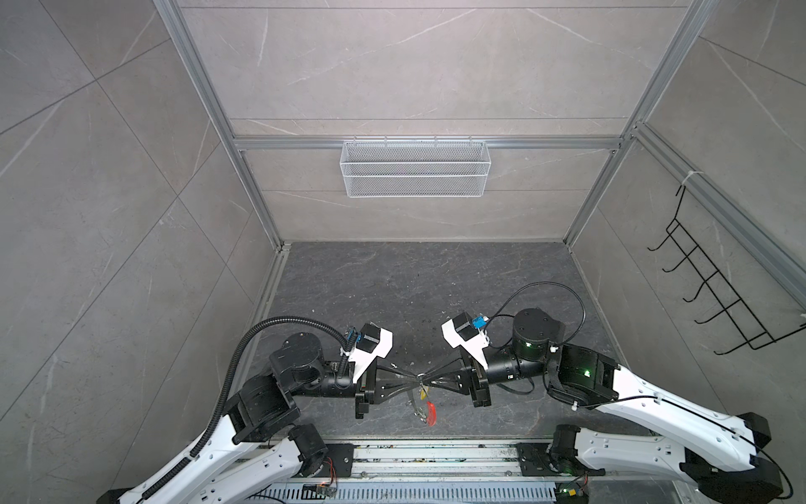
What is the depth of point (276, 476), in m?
0.59
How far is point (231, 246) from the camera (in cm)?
96.5
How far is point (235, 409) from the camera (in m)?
0.45
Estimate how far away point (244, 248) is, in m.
1.03
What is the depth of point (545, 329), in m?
0.43
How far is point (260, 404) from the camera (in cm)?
44.1
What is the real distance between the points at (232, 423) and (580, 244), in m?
1.27
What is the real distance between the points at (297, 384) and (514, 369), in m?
0.33
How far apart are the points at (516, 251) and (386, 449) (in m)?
0.83
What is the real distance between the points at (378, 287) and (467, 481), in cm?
62.3
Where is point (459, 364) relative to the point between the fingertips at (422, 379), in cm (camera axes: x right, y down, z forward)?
5.7, -3.4, -3.0
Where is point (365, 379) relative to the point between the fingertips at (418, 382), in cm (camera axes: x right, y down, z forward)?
-8.3, -2.1, -4.4
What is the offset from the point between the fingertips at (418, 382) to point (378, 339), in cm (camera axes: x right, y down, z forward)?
-6.1, -8.9, -7.2
